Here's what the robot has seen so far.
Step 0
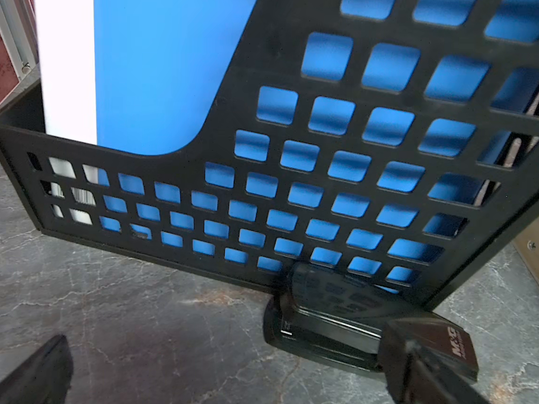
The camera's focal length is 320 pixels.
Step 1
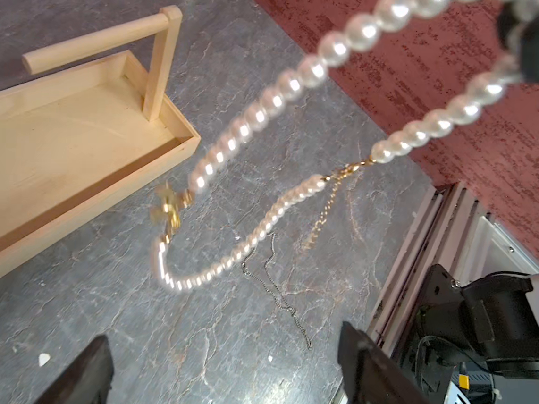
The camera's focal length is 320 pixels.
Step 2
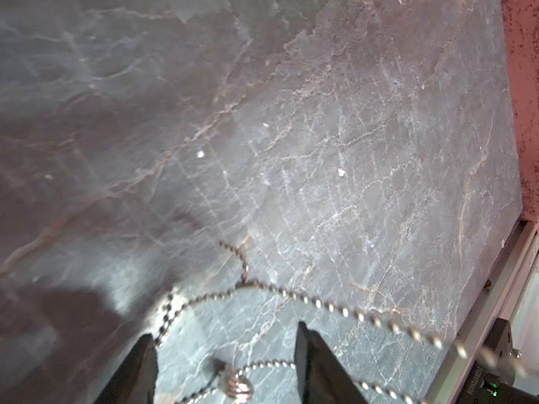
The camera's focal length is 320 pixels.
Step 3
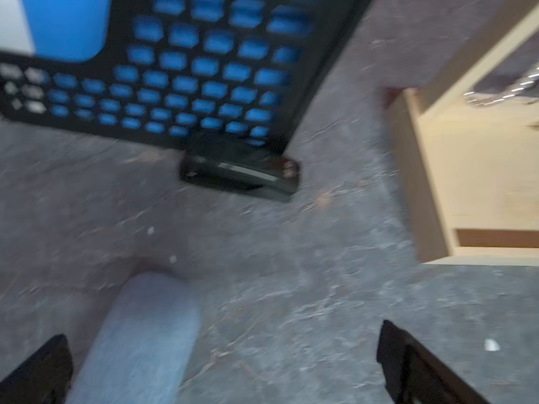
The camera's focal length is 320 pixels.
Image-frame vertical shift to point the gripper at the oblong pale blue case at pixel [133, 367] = down
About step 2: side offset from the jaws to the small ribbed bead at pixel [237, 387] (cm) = right 0.4
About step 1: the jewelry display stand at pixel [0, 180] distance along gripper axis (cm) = 22.0
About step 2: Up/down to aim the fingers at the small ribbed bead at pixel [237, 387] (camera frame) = down
